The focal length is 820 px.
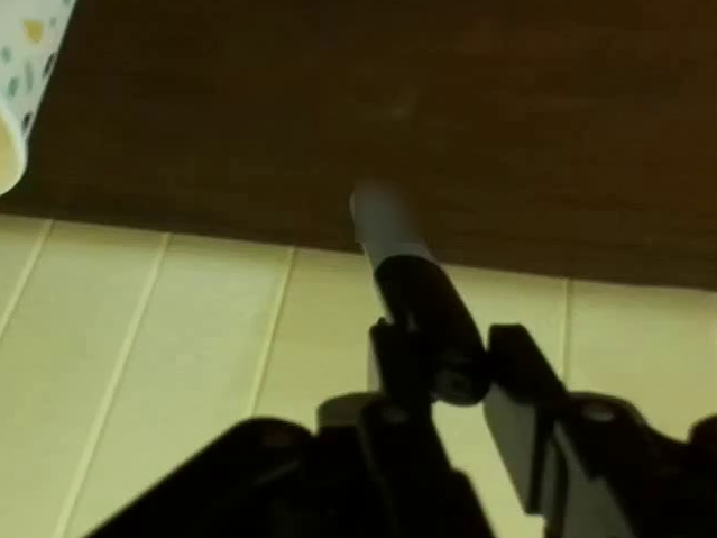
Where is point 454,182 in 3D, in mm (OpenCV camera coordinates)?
(49, -45, 430)

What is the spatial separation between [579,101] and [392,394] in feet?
0.88

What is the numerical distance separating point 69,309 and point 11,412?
7.2cm

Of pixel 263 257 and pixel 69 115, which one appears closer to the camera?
pixel 69 115

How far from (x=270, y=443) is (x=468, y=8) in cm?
26.2

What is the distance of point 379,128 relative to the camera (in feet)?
1.33

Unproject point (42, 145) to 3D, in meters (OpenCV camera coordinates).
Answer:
(-0.181, -0.070, 0.459)

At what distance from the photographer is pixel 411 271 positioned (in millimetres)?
189

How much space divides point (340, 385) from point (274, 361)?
0.139 ft

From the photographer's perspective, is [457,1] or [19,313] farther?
[19,313]

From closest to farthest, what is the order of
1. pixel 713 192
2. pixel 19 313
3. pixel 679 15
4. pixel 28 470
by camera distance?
pixel 679 15 < pixel 713 192 < pixel 28 470 < pixel 19 313

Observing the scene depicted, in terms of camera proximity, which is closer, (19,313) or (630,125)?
(630,125)

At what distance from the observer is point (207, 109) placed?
413 millimetres

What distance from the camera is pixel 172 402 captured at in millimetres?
476

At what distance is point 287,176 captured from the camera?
0.45m

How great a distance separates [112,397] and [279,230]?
140 millimetres

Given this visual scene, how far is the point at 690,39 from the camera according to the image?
1.091ft

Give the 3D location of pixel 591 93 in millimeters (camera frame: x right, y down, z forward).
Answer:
(100, -76, 365)

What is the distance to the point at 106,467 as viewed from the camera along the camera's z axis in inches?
18.01

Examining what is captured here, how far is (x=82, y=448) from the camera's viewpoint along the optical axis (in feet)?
1.52

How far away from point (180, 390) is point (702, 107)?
0.31m

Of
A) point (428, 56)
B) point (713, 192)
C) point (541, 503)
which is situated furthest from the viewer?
point (713, 192)

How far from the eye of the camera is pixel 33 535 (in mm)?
440
